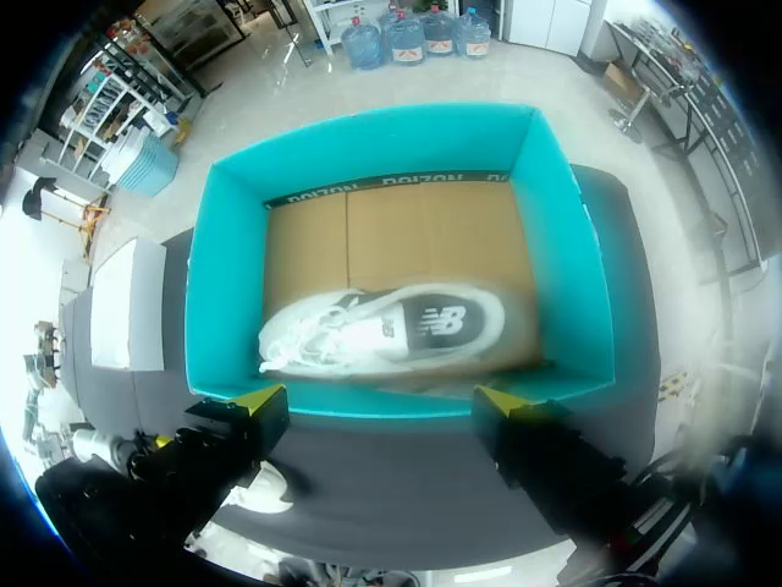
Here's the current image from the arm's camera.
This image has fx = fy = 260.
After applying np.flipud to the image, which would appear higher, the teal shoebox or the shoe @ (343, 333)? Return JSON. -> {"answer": "the shoe"}
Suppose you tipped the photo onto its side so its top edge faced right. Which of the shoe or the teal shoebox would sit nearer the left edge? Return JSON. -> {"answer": "the shoe"}
